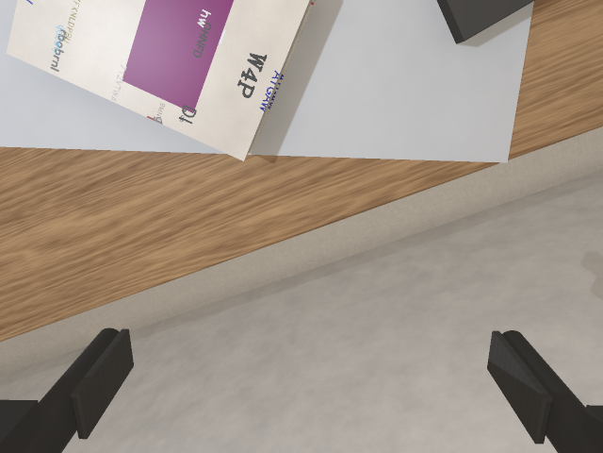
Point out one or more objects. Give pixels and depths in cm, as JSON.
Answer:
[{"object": "book", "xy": [170, 58], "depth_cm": 30.8}]

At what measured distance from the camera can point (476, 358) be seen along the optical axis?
2.060 feet

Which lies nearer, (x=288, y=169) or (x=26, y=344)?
(x=288, y=169)

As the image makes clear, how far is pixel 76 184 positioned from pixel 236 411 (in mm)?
499

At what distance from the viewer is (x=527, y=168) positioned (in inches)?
42.66

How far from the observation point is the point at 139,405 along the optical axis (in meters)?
0.868

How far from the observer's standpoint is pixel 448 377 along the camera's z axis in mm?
613

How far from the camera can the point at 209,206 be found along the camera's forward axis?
37.7cm

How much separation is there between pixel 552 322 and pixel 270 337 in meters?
0.527

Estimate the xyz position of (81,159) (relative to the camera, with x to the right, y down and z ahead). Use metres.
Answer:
(-0.187, -0.057, 0.371)

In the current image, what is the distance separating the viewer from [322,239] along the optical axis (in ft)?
3.836

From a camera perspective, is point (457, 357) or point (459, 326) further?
point (459, 326)

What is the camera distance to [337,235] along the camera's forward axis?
3.817ft

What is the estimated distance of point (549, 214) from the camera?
37.72 inches

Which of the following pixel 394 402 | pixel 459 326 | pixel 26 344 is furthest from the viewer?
pixel 26 344

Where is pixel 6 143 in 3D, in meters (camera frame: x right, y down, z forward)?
(-0.251, -0.070, 0.369)

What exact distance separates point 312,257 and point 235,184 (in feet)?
2.721

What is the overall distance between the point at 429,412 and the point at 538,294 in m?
0.293
